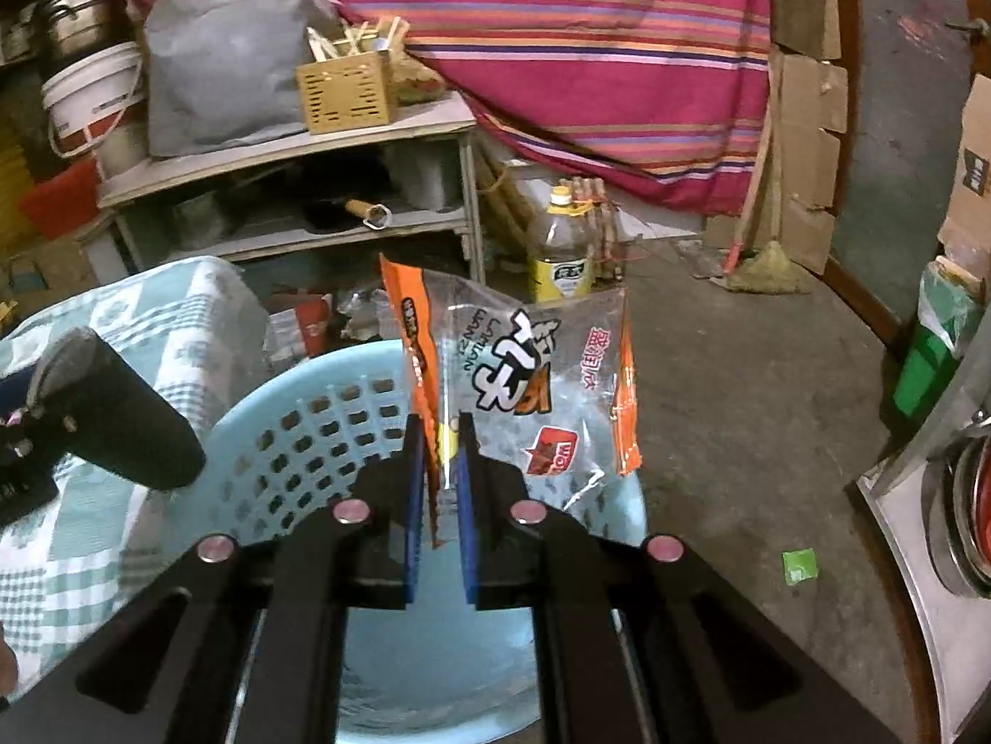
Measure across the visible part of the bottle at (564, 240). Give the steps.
Actual size ≈ 15.8 cm
Endpoints: (528, 242), (592, 240)
Apparent size = √((592 − 528)² + (242 − 240)²) = 64 px
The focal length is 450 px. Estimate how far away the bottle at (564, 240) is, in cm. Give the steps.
Distance from the camera = focal length × actual size ÷ apparent size = 450 × 15.8 ÷ 64 = 111.1 cm
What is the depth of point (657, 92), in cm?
97.7
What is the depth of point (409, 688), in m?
0.259
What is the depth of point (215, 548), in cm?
6.2
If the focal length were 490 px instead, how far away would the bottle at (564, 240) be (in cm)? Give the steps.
Distance from the camera = focal length × actual size ÷ apparent size = 490 × 15.8 ÷ 64 = 121.0 cm
